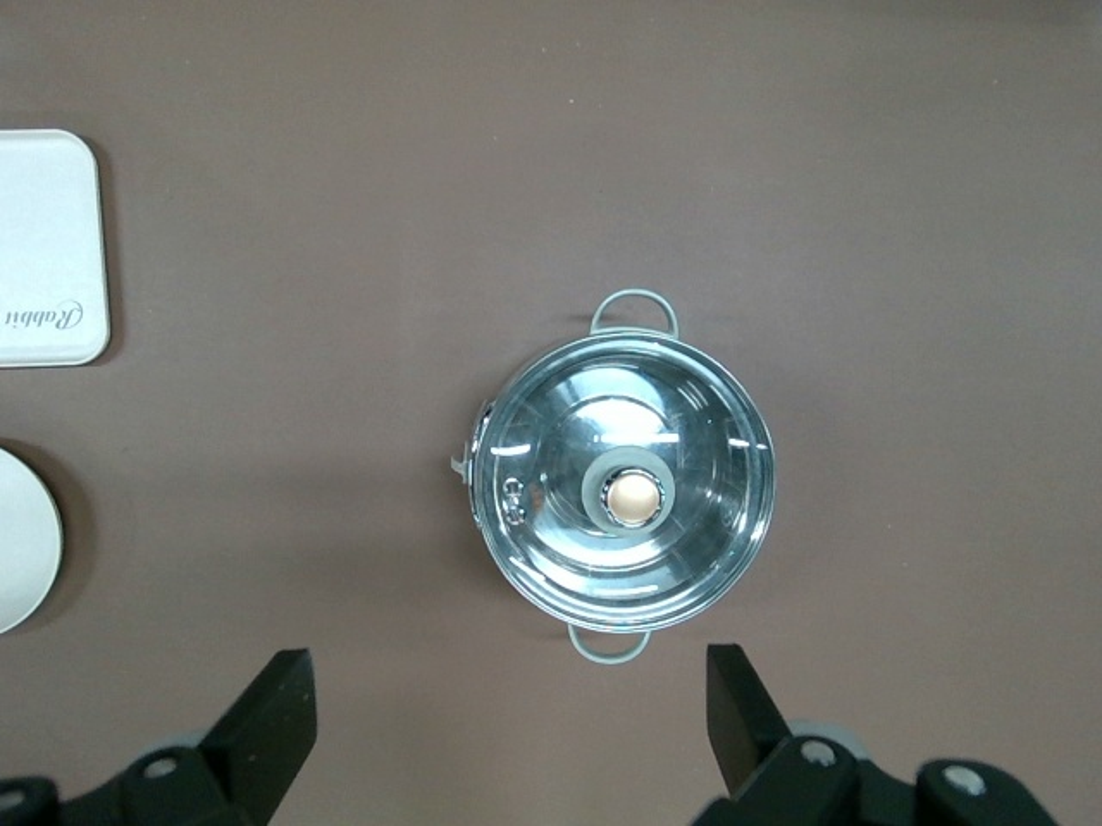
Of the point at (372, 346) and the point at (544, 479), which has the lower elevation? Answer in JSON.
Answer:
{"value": "point at (372, 346)"}
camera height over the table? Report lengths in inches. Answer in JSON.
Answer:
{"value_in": 25.7}
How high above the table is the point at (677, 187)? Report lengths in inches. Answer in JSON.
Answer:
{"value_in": 0.0}
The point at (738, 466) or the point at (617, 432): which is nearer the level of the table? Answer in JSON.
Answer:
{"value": "point at (617, 432)"}
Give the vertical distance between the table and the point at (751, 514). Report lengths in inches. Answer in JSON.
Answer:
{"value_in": 4.0}
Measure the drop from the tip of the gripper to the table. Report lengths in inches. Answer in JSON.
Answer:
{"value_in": 19.5}
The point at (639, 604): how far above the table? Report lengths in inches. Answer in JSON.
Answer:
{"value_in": 4.4}
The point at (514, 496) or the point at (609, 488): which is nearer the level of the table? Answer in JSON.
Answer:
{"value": "point at (514, 496)"}
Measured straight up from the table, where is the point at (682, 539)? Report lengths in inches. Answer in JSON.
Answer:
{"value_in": 3.5}
